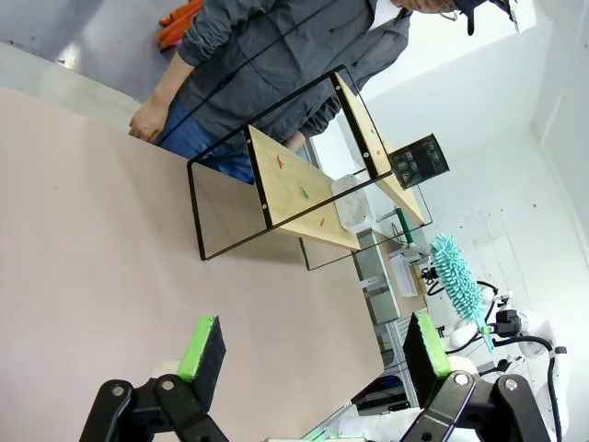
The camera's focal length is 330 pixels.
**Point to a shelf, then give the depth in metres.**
<277, 174>, 0.60 metres

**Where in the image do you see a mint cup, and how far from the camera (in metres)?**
can't see any mint cup

